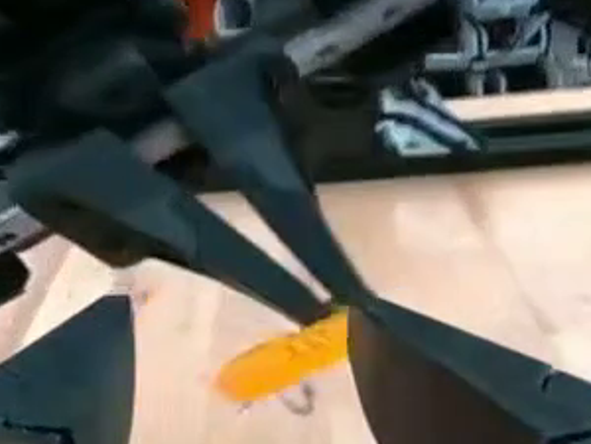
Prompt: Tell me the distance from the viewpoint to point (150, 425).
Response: 0.295 metres

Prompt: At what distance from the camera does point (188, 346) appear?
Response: 0.348 metres

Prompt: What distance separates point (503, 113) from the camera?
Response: 0.557 metres

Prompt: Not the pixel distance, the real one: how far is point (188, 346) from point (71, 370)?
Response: 0.281 metres

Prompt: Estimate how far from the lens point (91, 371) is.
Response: 0.074 metres

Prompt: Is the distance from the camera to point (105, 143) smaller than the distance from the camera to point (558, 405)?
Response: no

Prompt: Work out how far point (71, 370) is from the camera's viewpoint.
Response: 0.074 metres

